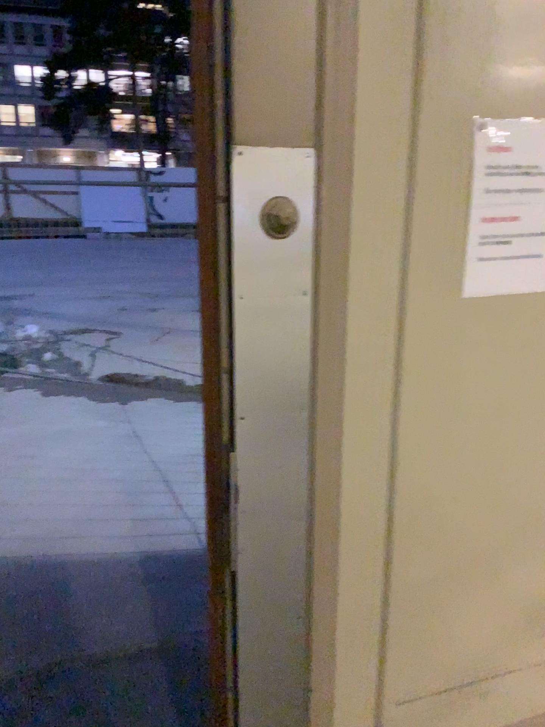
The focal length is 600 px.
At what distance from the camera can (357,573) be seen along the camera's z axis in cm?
113

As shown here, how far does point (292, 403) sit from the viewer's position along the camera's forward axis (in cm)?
100

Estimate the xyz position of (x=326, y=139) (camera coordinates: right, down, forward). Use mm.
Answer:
(83, -326, 908)

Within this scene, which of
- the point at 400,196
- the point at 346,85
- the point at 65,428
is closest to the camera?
the point at 346,85

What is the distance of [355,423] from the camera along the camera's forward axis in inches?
41.7

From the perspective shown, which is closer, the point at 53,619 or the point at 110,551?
the point at 53,619

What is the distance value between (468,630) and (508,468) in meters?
0.36

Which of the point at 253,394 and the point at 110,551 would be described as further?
the point at 110,551

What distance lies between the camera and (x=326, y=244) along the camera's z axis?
3.11 feet

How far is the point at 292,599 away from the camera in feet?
3.60

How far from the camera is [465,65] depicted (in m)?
0.96

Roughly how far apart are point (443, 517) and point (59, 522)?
2.32 metres

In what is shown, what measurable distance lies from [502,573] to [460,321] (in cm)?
56

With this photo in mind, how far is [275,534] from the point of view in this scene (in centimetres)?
105

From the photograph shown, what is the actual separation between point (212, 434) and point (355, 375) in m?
0.26

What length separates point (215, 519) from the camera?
1.02 metres

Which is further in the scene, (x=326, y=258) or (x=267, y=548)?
(x=267, y=548)

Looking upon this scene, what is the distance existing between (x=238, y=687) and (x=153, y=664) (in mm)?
1024

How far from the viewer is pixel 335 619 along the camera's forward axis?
1130 millimetres

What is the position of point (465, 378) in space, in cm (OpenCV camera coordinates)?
(36, 4, 111)

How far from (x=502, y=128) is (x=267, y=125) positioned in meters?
0.43

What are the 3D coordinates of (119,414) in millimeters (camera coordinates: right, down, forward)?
(-1157, 450, 4582)

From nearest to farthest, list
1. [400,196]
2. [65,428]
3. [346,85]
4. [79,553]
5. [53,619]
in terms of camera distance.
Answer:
1. [346,85]
2. [400,196]
3. [53,619]
4. [79,553]
5. [65,428]
